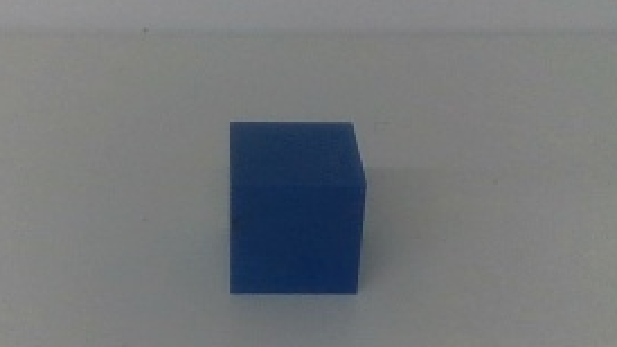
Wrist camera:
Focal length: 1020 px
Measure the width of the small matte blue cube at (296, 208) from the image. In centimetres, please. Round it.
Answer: 5
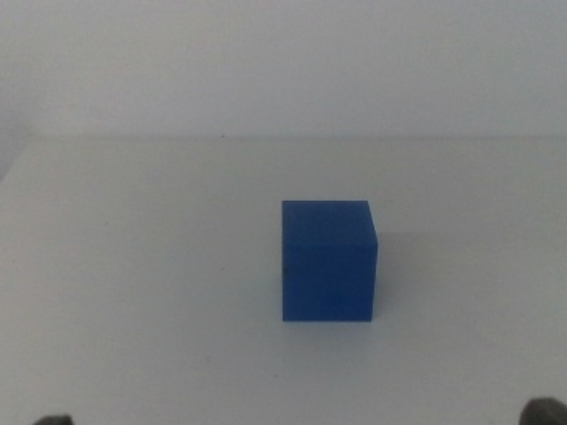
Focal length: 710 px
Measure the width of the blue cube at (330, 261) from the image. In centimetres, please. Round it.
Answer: 5
